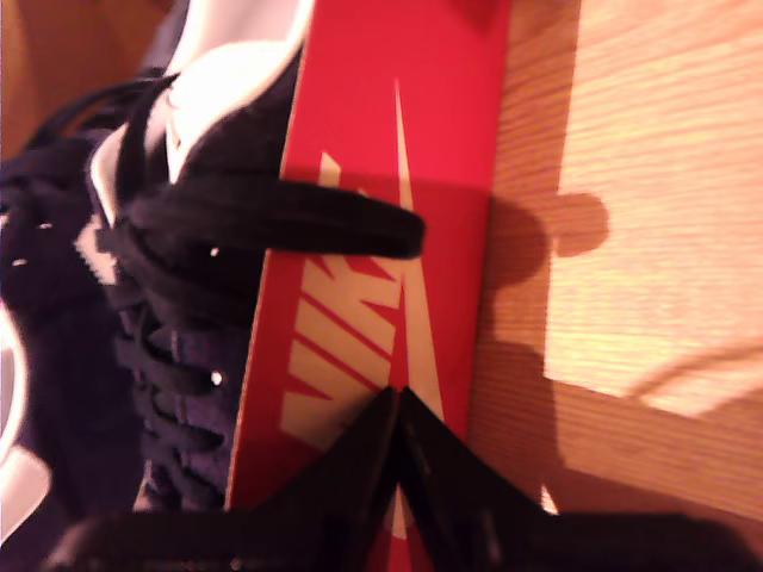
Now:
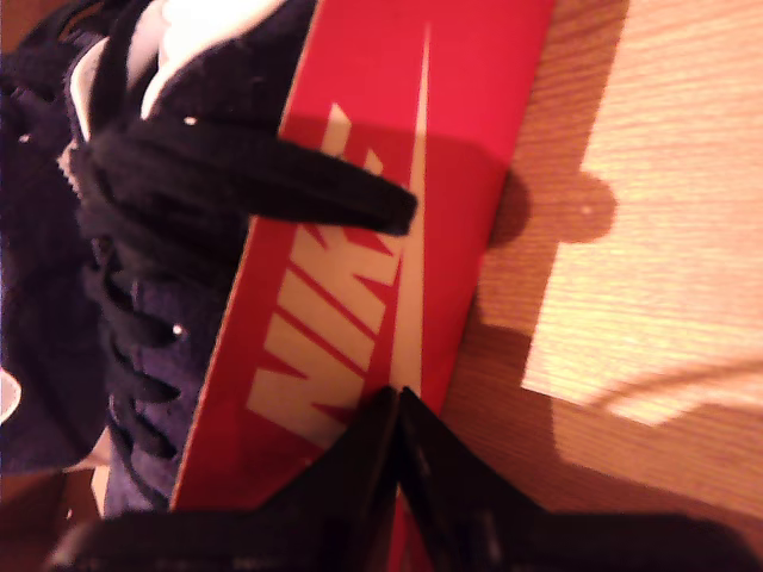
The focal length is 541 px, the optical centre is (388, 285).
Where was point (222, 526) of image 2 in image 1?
on the gripper
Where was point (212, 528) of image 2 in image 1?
on the gripper
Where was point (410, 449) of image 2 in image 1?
on the gripper
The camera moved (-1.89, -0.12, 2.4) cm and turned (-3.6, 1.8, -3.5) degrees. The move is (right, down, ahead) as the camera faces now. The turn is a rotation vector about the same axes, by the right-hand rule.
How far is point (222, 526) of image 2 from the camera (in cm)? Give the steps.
Match in image 1: it moves with the camera, so can't triangulate
Estimated depth ≈ 5.5 cm
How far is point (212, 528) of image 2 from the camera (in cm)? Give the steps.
Match in image 1: it moves with the camera, so can't triangulate
Estimated depth ≈ 5.5 cm
